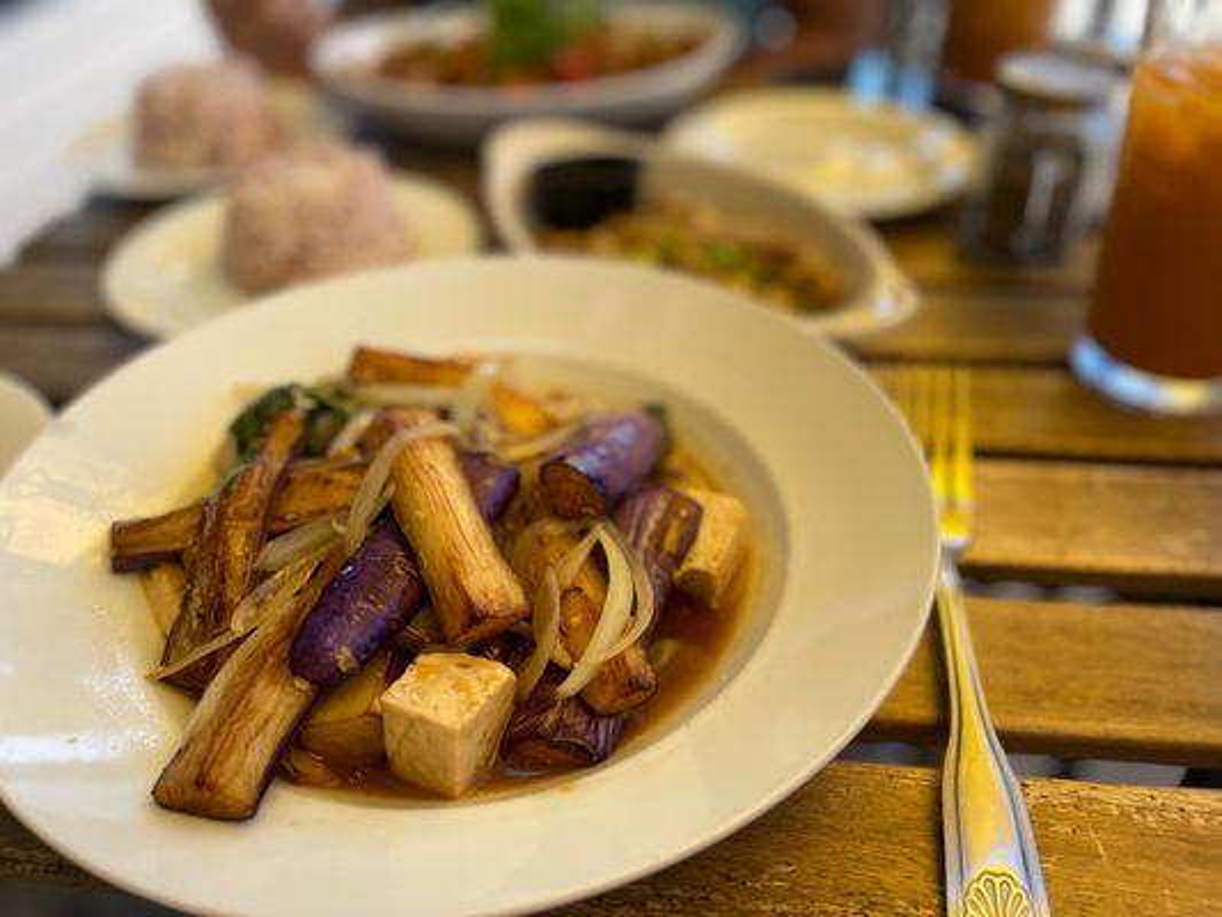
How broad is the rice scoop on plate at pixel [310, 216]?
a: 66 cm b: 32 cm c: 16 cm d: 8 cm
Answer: d: 8 cm
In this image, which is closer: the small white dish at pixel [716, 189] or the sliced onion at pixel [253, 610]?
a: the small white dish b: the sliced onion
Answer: b: the sliced onion
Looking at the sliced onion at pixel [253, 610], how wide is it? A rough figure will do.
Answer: 1 cm
